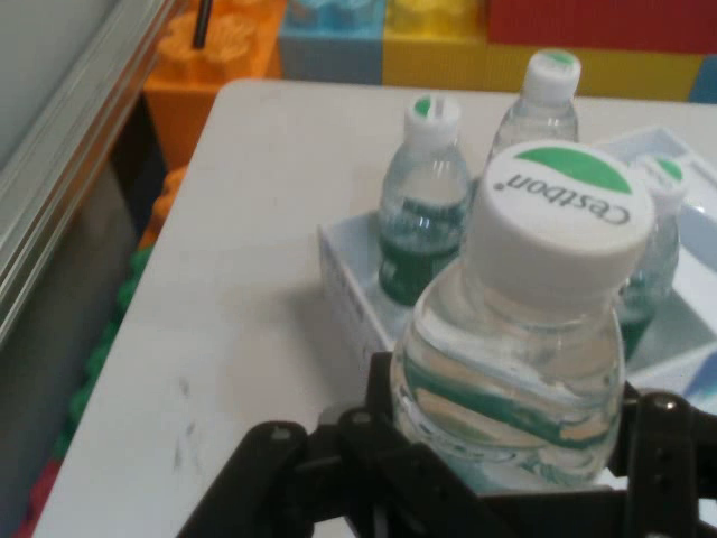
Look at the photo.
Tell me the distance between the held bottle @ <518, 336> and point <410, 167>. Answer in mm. Estimated: 276 mm.
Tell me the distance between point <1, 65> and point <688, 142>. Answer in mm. Estimated: 693 mm.
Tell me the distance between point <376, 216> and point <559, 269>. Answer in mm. Estimated: 377 mm.
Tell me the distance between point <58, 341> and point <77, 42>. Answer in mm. Estimated: 376 mm.
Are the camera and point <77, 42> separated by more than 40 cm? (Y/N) Y.
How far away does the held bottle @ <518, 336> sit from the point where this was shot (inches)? The depth is 5.5 in.
